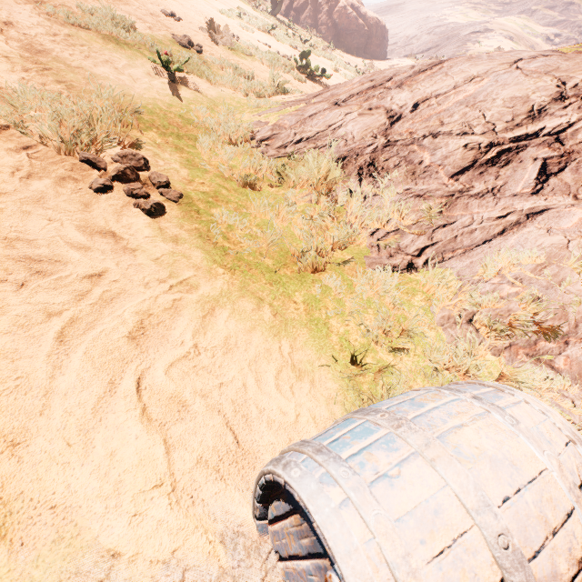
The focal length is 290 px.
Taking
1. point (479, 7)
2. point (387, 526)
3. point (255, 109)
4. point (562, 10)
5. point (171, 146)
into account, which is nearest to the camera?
point (387, 526)

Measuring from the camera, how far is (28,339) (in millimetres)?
1170

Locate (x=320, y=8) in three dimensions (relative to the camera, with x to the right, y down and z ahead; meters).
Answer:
(2.66, -25.44, 26.22)

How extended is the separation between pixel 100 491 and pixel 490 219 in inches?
110

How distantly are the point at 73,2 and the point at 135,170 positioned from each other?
17.0 feet

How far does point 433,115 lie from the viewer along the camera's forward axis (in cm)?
277

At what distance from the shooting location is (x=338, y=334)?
5.72ft

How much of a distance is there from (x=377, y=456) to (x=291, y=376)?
754mm

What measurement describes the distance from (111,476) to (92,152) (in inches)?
93.7

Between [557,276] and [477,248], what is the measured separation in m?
0.51

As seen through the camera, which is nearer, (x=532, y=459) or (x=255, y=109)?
(x=532, y=459)

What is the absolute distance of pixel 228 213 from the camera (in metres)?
2.33

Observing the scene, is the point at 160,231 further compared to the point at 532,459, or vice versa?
the point at 160,231

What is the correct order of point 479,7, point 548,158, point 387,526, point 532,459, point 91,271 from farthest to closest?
1. point 479,7
2. point 548,158
3. point 91,271
4. point 532,459
5. point 387,526

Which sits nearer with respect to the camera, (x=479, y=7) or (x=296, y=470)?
(x=296, y=470)

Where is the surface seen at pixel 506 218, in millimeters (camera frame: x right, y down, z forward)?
(1640, -551, 2219)

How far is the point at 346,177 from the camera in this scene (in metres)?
2.71

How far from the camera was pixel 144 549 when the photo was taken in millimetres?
829

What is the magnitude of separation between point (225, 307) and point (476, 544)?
135 centimetres

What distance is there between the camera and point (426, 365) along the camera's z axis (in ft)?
5.70

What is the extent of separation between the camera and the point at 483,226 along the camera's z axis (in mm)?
2264

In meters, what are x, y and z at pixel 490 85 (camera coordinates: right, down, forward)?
(1.88, -1.93, 2.74)

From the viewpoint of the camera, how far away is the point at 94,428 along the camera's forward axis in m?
1.01
